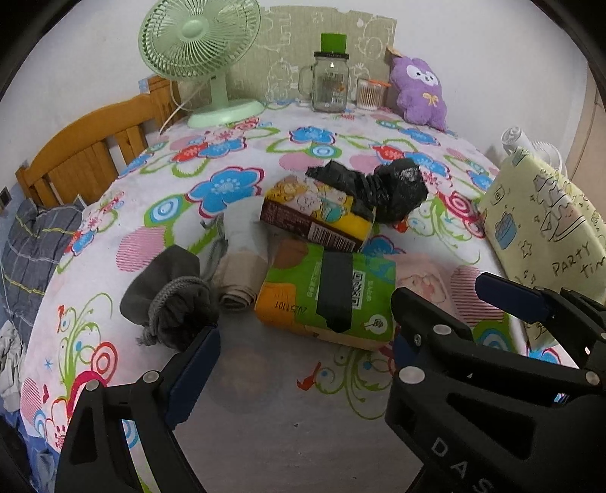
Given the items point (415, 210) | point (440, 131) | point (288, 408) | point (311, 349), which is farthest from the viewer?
point (440, 131)

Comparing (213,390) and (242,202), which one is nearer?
(213,390)

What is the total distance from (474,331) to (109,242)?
13.07 inches

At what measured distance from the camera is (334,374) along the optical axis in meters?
0.116

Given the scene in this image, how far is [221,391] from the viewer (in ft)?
0.353

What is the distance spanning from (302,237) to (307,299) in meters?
0.053

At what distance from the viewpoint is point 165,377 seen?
0.066 metres

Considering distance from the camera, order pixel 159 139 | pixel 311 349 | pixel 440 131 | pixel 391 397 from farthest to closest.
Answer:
pixel 440 131 > pixel 159 139 > pixel 311 349 > pixel 391 397

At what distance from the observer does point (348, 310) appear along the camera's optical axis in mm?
113

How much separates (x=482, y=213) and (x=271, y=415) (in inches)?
9.94

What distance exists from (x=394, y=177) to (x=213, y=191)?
0.174 metres

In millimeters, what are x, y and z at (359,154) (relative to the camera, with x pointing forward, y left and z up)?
(275, -71, 144)

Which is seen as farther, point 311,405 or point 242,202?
point 242,202

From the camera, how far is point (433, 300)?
0.133m

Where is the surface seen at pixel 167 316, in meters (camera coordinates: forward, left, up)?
(0.097, 0.067, -0.025)

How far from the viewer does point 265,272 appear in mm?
143

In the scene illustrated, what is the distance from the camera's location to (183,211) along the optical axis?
0.659 feet

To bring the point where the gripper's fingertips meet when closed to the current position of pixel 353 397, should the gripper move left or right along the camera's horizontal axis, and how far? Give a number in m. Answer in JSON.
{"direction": "right", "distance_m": 0.025}

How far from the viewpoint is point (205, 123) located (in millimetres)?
372

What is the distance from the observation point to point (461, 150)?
34.6 cm

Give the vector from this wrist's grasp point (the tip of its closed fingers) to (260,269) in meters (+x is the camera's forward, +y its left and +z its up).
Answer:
(0.010, 0.027, 0.032)

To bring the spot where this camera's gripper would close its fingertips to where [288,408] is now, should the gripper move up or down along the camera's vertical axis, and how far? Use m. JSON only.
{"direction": "down", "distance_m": 0.039}

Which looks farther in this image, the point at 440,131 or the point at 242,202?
the point at 440,131

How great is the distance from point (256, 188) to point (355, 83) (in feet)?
1.637

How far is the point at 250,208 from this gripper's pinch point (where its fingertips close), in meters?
0.094

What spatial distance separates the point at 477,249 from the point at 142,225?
32.7 centimetres

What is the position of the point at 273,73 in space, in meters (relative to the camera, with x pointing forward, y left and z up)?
(0.434, 0.081, 0.478)
